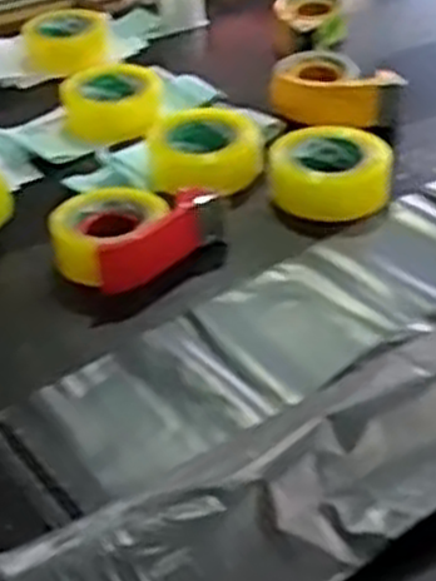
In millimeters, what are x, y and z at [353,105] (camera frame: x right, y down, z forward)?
(170, -232, 1214)

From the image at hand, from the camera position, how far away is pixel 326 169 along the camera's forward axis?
1.092m

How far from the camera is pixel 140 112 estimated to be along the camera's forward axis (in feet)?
3.985

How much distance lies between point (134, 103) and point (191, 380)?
0.484 metres

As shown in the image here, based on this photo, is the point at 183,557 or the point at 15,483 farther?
the point at 15,483

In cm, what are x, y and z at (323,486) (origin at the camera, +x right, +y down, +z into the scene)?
(7.2, 13.5, 68.6)

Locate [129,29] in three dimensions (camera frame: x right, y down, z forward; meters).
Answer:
(-0.132, -0.391, 1.419)

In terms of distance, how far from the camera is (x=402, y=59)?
135.0cm

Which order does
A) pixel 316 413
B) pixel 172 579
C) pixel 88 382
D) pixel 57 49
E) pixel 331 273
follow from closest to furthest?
pixel 172 579 < pixel 316 413 < pixel 88 382 < pixel 331 273 < pixel 57 49

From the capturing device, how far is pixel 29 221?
1.107 m

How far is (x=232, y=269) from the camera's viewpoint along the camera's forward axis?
0.992 meters

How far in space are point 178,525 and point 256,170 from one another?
546 mm

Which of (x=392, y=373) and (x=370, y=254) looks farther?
(x=370, y=254)

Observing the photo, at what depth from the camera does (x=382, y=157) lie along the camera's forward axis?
1060 millimetres

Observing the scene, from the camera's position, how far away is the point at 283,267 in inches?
39.14

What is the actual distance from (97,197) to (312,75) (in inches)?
15.09

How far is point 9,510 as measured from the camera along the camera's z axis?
2.439 ft

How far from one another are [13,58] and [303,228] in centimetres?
53.0

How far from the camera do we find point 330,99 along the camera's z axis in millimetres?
1216

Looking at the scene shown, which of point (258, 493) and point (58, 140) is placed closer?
point (258, 493)

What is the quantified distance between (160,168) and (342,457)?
51.5cm

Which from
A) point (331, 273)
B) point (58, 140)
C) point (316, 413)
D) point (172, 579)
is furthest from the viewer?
point (58, 140)

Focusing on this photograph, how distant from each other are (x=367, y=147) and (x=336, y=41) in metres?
0.372
